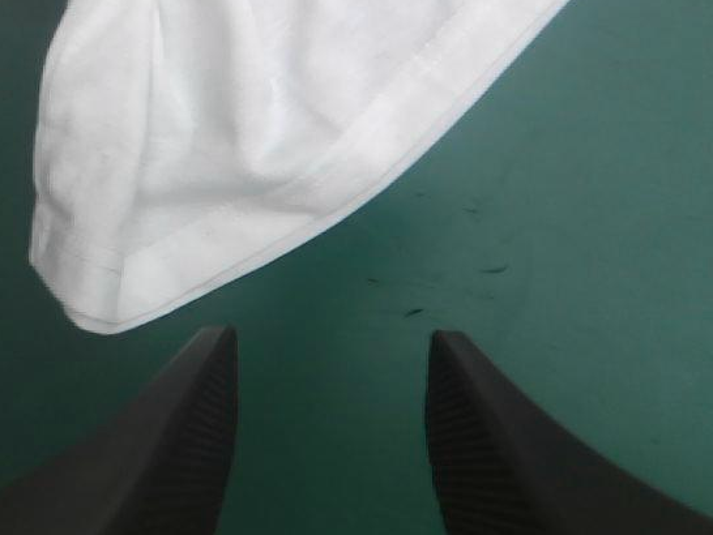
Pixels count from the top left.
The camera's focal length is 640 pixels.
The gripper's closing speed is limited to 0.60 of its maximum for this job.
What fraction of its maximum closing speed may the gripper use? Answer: 0.60 of maximum
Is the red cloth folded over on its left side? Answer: The cloth is white, not red.
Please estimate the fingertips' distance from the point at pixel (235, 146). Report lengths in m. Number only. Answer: 0.115
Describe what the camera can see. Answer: A piece of white fabric with a wide hem lies rumpled across the upper left of a dark green surface. The surface has a few small dark marks to the right of the fabric. Two dark gripper fingers reach in from the bottom of the view.
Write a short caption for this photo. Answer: Gripper above white cloth on green surface
